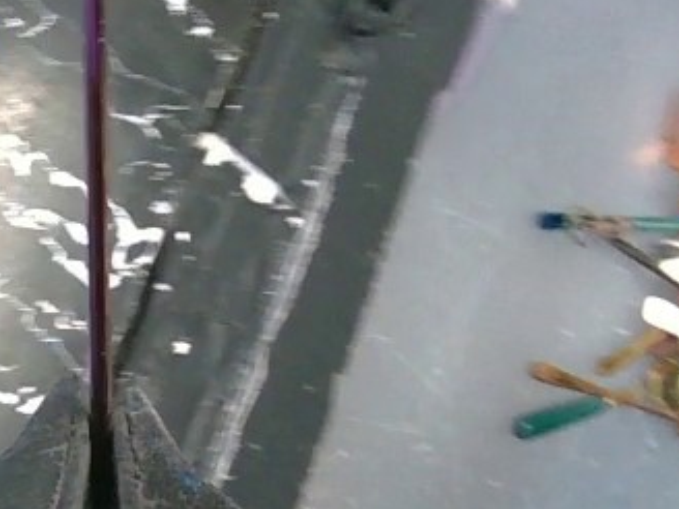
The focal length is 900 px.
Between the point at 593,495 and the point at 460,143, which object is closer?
the point at 460,143

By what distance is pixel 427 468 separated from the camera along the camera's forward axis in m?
0.519

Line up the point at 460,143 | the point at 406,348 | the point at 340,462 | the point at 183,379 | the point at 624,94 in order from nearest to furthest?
the point at 183,379
the point at 340,462
the point at 406,348
the point at 460,143
the point at 624,94

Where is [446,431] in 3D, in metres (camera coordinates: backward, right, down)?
(-0.531, 0.057, 0.100)

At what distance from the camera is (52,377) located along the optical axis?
1.222 feet

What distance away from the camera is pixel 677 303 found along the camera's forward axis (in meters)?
0.671

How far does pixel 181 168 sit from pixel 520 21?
0.874ft

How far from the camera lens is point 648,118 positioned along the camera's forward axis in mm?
676

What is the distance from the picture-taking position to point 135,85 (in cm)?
40.8

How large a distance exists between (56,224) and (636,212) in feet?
1.383

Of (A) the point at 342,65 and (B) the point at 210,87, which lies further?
(A) the point at 342,65

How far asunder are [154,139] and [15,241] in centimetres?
8.5

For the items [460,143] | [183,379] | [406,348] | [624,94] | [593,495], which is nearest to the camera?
[183,379]

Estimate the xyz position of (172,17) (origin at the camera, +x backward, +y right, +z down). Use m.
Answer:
(-0.424, -0.079, -0.113)

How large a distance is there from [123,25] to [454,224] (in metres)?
0.230

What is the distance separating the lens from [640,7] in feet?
2.217

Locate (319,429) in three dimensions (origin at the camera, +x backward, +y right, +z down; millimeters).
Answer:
(-468, -12, 90)

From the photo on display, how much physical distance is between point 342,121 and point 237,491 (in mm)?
200

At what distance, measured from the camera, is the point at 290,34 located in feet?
1.547

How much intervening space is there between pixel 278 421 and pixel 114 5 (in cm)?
21.6

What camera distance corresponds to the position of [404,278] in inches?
20.29

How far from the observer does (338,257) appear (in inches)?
19.03

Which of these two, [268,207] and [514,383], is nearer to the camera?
[268,207]
